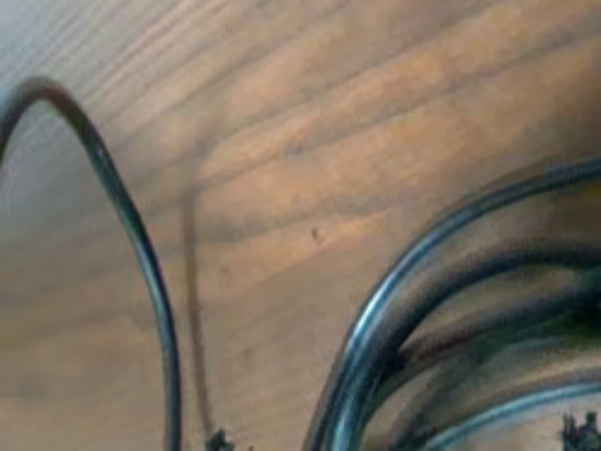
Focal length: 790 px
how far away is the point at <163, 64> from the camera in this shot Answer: About 9.8 inches
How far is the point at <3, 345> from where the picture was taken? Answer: About 12.2 inches
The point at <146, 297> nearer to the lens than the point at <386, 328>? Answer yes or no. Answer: No
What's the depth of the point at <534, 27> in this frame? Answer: About 6.2 inches
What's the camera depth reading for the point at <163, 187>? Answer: About 9.6 inches
